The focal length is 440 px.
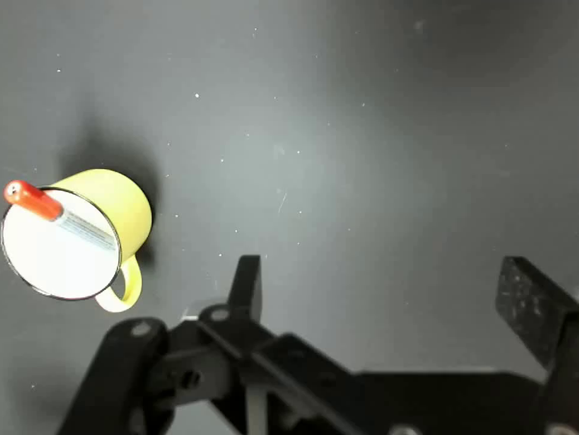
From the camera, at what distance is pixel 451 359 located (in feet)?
1.523

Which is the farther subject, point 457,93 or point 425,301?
point 425,301

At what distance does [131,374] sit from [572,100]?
0.408 metres

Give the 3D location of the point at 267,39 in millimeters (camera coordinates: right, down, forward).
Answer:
(-18, -147, 368)

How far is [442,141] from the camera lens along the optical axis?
0.386m

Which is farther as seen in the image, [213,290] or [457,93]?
[213,290]

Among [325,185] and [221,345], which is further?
[325,185]

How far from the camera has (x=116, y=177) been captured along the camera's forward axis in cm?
40.2

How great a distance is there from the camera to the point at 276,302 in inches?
17.87

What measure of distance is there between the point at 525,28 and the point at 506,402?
35.7 cm

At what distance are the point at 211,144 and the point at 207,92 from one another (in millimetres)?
46

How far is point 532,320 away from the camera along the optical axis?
134mm

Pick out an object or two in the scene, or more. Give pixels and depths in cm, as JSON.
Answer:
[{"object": "marker", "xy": [35, 200], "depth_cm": 32.2}]

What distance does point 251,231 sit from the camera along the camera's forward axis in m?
0.428

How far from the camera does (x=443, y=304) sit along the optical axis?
44.2 cm

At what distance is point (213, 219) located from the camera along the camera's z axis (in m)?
0.427

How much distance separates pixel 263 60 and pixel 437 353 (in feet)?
1.112

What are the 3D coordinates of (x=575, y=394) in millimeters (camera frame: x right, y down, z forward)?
(51, 32, 77)
